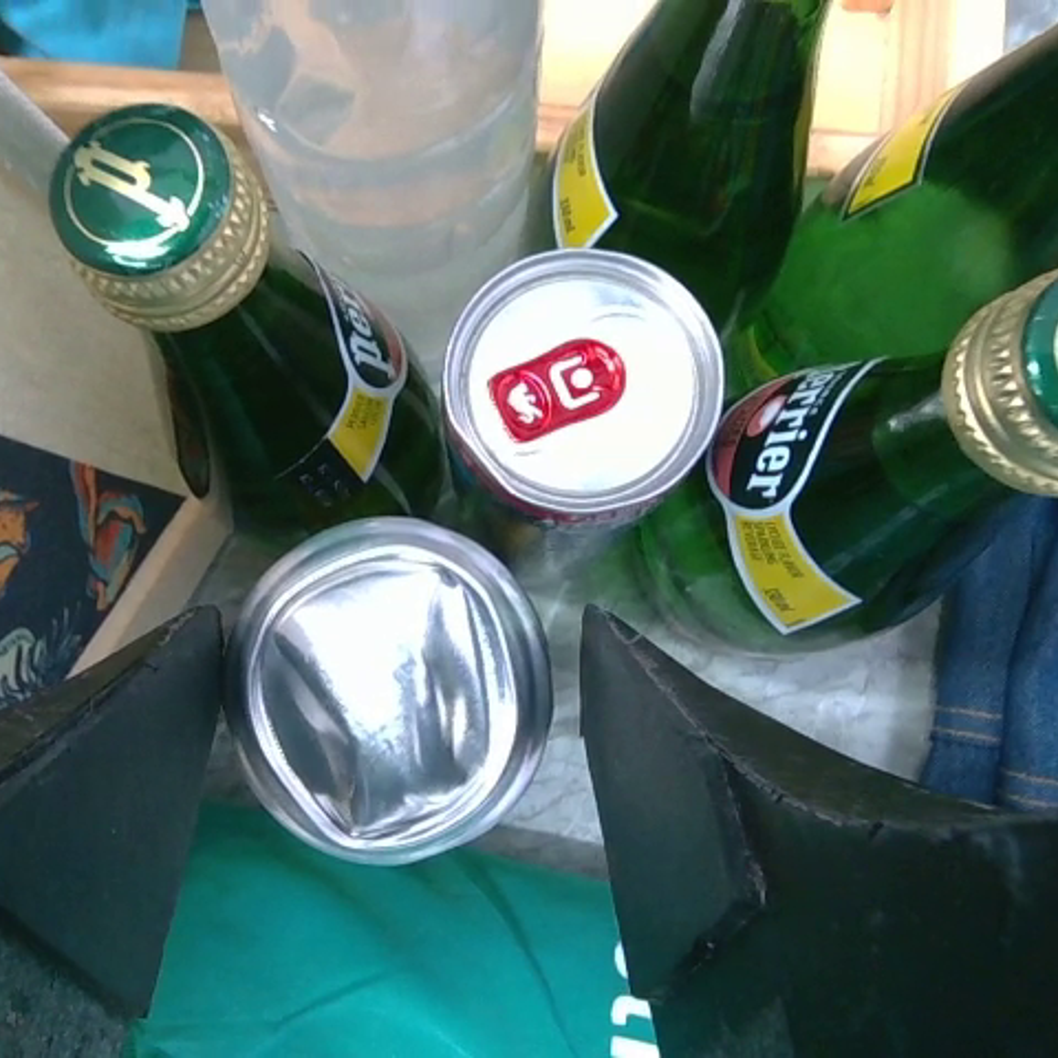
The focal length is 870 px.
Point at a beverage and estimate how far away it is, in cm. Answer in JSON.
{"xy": [677, 170], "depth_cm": 17.3}
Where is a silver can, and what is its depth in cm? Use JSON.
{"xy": [389, 710], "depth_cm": 12.2}
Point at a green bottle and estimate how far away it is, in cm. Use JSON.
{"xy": [854, 483], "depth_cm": 14.9}
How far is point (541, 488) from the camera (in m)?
0.160
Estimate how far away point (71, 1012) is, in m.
0.090
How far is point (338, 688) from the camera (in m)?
0.123
